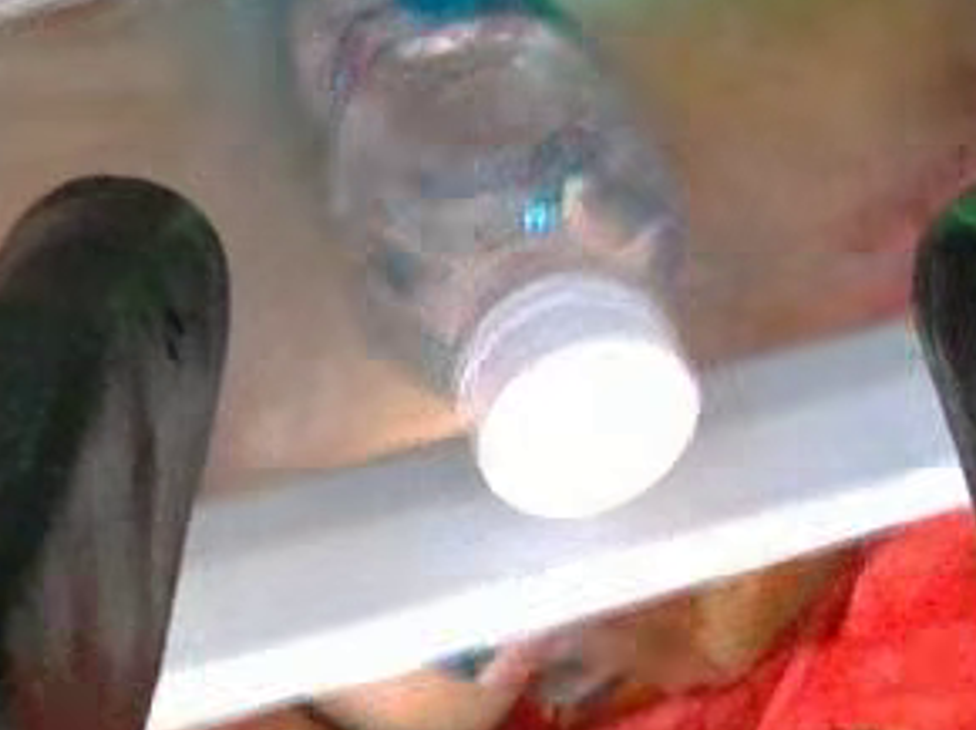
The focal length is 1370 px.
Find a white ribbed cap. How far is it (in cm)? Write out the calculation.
Position in the image: (577, 375)
Endpoints: (529, 288), (621, 501)
Apparent span = sqrt((621 - 529)**2 + (501 - 288)**2) = 232 px
True span ~ 3.3 cm
Depth = focal length * true span / apparent span = 1370 * 3.3 / 232 = 19.5 cm
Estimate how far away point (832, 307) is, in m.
0.24
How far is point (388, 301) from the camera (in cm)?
24.3
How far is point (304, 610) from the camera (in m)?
0.18
